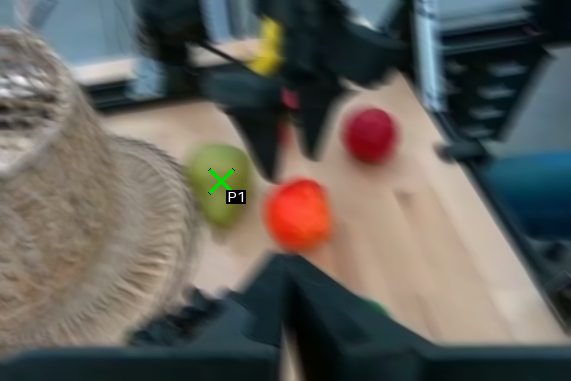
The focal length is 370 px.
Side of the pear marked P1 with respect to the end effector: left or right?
left
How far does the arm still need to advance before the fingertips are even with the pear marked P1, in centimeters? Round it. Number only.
30
